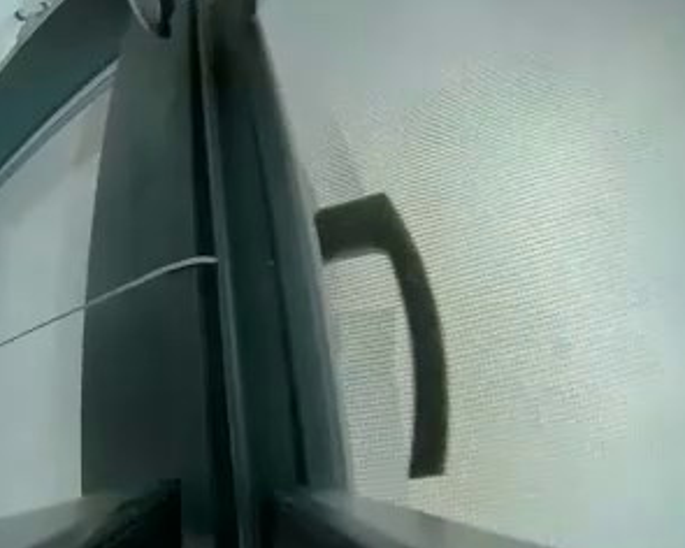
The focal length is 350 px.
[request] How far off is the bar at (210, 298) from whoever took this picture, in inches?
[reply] About 4.8 in from the camera.
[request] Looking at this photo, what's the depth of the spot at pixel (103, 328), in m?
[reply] Maybe 0.131 m.
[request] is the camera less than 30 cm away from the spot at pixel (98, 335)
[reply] yes
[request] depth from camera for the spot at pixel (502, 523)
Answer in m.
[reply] It's 0.143 m away.
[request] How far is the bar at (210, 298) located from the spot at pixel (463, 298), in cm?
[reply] Somewhere around 12.6 cm.
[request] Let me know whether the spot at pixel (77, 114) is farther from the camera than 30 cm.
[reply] yes
